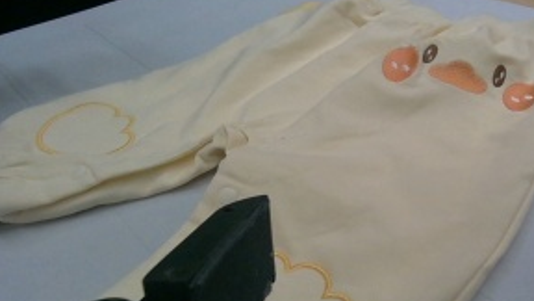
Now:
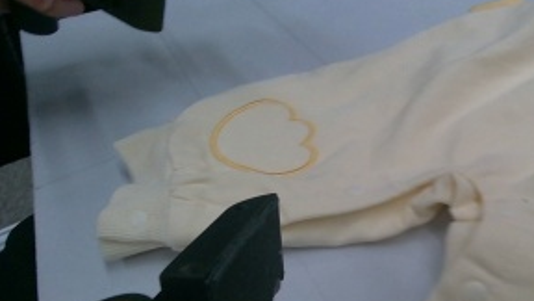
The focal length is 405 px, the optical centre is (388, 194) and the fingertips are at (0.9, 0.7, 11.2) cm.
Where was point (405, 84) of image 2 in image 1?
[215, 77]
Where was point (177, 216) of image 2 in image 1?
[0, 192]
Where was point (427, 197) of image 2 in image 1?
[209, 146]
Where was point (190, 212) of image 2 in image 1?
[11, 188]
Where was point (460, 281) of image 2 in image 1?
[217, 189]
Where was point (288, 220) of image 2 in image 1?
[98, 180]
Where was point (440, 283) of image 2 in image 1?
[205, 195]
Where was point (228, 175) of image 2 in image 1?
[50, 158]
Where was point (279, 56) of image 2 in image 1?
[112, 72]
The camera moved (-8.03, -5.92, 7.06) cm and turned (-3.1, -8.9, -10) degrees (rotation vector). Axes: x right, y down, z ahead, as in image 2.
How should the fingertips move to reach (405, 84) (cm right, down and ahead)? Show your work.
In image 1: (215, 77)
Lens distortion: small
With the camera's turn undone = (215, 77) rotated by (3.1, 8.9, 10) degrees = (306, 37)
Disparity in x = 306 - 405 = -99 px
Pixels from centre = 306 - 388 = -82 px
Depth = (focal length * move right - pixels from centre * move ahead) / disparity = (405 * (-8.03) - (-82) * 7.06) / (-99) = (-3252.15 - (-578.92)) / (-99) = -2673.23 / (-99) = 27.0 cm
Right of the camera = (x - centre x) * depth / focal length = (405 - 388) * 27.0 / 405 = 1.1 cm
Down from the camera = (y - centre y) * depth / focal length = (84 - 194) * 27.0 / 405 = -7.3 cm
From the fingertips = (right, down, depth) - fingertips = (1.1, -7.3, 27.0) - (0.9, 0.7, 11.2) = (0.2, -8.0, 15.8) cm
Between the fingers? no
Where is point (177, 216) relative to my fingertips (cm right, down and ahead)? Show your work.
In image 1: (0, 192)
Lens distortion: small
With the camera's turn undone = (0, 192) rotated by (3.1, 8.9, 10) degrees = (111, 117)
Disparity in y = 117 - 216 = -99 px
Pixels from centre = 117 - 194 = -77 px
Depth = (focal length * move down - pixels from centre * move ahead) / disparity = (405 * (-5.92) - (-77) * 7.06) / (-99) = (-2397.6 - (-543.62)) / (-99) = -1853.98 / (-99) = 18.7 cm
Right of the camera = (x - centre x) * depth / focal length = (177 - 388) * 18.7 / 405 = -9.7 cm
Down from the camera = (y - centre y) * depth / focal length = (216 - 194) * 18.7 / 405 = 1.0 cm
From the fingertips = (right, down, depth) - fingertips = (-9.7, 1.0, 18.7) - (0.9, 0.7, 11.2) = (-10.6, 0.3, 7.5) cm
Between the fingers? no
